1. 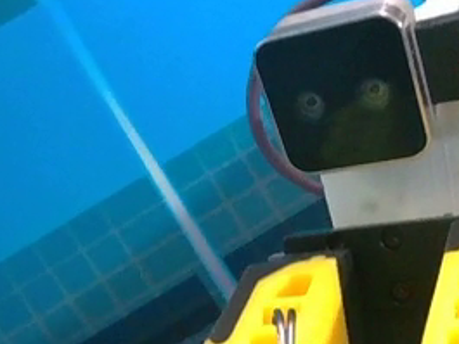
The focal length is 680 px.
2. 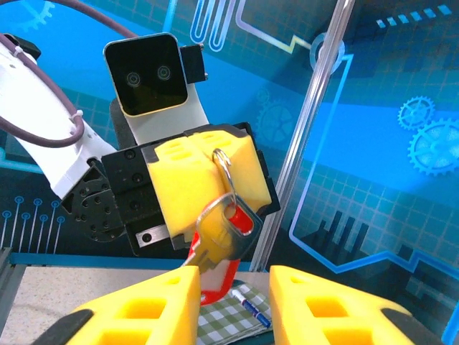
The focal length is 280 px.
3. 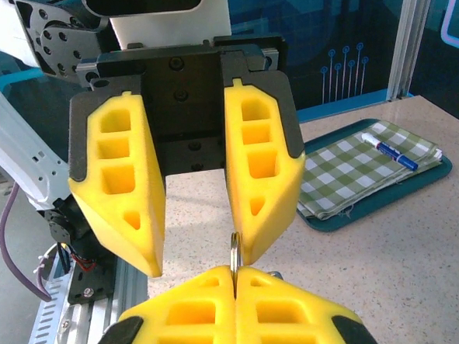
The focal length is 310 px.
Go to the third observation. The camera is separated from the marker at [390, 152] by 58.9 cm.
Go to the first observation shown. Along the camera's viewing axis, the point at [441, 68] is 17.3 cm out.
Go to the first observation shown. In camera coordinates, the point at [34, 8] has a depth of 63.8 cm.
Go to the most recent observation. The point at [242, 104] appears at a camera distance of 11.6 cm.
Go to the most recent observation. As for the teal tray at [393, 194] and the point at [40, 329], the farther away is the teal tray at [393, 194].
